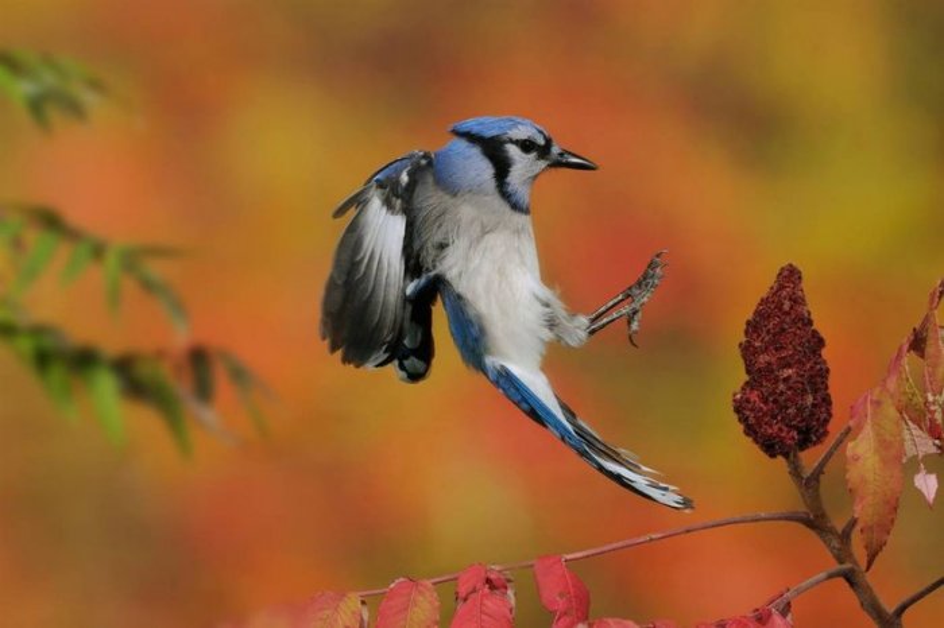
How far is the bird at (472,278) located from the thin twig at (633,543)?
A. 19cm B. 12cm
A
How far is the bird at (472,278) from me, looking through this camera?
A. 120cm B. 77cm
A
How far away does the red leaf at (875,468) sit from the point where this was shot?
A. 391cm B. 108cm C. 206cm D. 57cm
B
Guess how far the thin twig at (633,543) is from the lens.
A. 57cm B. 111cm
B
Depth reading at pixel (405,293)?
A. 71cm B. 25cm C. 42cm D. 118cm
D
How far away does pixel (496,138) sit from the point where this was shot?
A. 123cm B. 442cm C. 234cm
A
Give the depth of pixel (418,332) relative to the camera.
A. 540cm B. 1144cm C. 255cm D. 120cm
D
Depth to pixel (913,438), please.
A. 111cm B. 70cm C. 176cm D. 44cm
A
